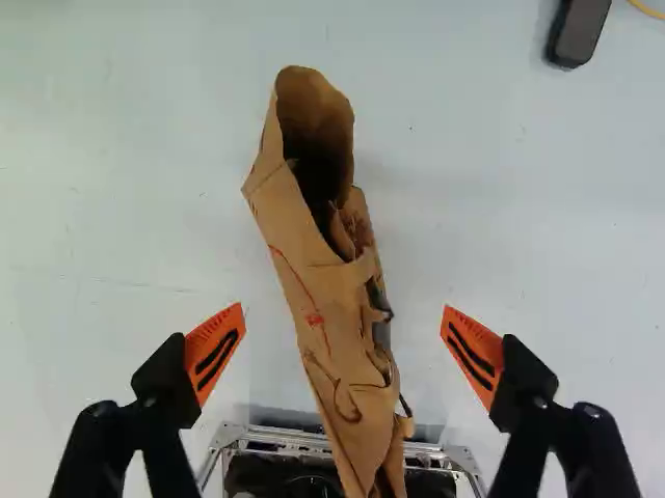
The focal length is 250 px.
- Taking depth into account, what's the distance between the surface at (335, 17) and the surface at (528, 396)? Roughly is fine.
- roughly 21 in
- Estimate the camera's range to the surface at (535, 445). Roughly is fine.
- Somewhere near 3 in.
- Distance of the surface at (583, 62) from camera < 7 in? (Y/N)
- N
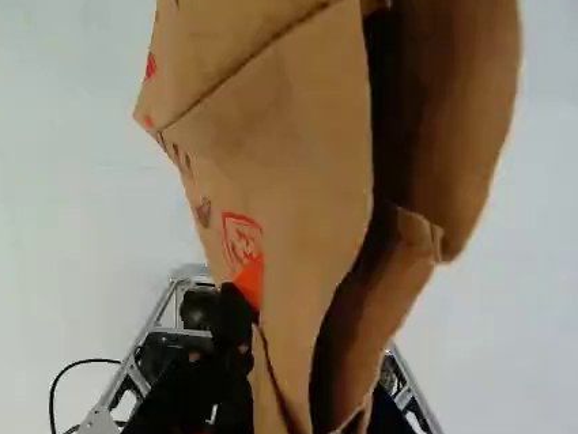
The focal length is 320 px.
- Taking depth into account, what's the distance between the surface at (497, 329) and the surface at (503, 290)? Roughly is fine.
- roughly 6 in
- Estimate the camera's range to the surface at (87, 264). Roughly is fine.
- Somewhere near 37 in.
- Distance of the surface at (497, 329) from camera < 20 in? (Y/N)
- N
